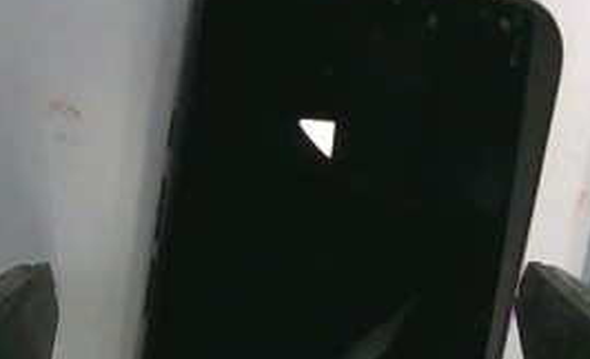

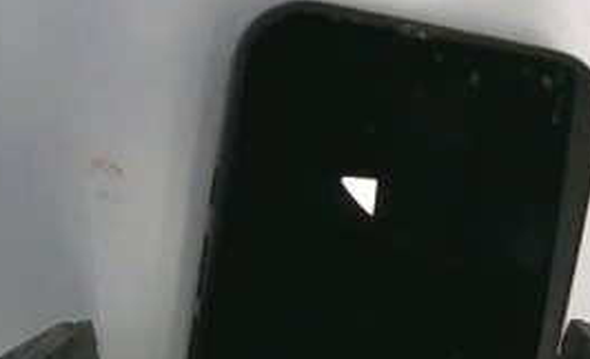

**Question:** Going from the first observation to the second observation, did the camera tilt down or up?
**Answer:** up

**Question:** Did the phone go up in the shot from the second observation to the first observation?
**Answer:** yes

